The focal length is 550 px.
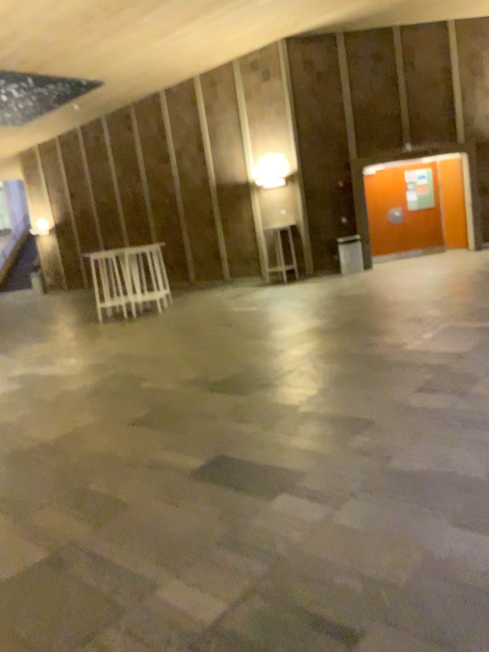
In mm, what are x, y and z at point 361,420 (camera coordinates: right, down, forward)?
(712, 610, 3293)

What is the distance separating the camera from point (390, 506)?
2.28 meters

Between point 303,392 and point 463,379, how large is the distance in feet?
3.62

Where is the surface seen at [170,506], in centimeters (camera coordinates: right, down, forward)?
(-34, 89, 258)

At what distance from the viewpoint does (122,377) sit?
4934 mm

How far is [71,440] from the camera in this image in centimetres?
368

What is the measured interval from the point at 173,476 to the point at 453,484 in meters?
1.39

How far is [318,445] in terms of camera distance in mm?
3021

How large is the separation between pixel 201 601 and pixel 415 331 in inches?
144

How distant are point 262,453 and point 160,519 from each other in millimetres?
744

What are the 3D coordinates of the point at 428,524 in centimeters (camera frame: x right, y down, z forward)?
(71, 80, 212)

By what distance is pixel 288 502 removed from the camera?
2.46 metres

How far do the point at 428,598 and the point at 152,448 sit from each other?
77.5 inches

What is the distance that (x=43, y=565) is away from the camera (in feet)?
7.34

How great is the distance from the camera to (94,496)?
2816mm

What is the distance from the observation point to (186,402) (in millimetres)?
4129

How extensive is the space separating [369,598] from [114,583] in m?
0.94

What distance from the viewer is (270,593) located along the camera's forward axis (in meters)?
1.84
